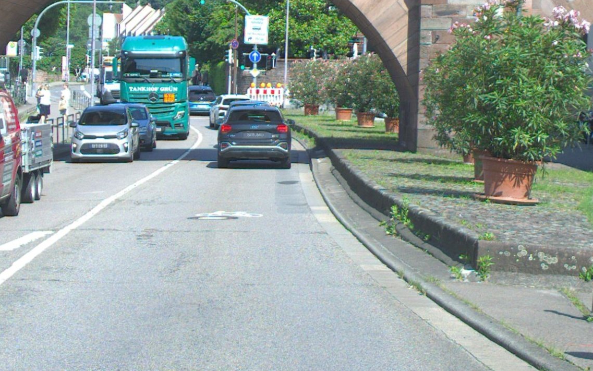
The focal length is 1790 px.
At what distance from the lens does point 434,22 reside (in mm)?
42782

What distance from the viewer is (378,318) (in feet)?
45.8

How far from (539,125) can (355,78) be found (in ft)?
170

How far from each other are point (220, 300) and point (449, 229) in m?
4.83

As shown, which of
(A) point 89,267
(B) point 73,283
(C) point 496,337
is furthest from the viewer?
(A) point 89,267

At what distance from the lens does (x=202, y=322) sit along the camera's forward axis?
1362 cm

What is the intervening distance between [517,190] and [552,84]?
4.85ft

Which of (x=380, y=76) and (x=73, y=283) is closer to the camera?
(x=73, y=283)

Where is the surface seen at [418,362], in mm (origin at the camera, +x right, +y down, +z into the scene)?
(775, 1120, 11469)

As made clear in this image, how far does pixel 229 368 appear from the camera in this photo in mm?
11133

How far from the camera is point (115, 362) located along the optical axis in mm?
11407

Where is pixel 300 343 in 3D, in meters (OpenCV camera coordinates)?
(0.02, 1.10, 12.55)

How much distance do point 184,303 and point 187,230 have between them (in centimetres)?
795

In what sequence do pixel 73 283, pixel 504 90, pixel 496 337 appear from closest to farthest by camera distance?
1. pixel 496 337
2. pixel 73 283
3. pixel 504 90

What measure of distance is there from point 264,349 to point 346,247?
8608 millimetres

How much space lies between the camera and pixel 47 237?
21.4 meters

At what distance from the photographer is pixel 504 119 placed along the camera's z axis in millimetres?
23763

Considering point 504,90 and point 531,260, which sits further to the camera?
point 504,90

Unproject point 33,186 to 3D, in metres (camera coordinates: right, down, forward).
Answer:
(-3.86, 0.01, 26.09)

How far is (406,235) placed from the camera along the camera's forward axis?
21481 mm

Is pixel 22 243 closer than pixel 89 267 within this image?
No

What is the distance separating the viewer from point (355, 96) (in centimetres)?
7588

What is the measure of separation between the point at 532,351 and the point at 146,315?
3.45m
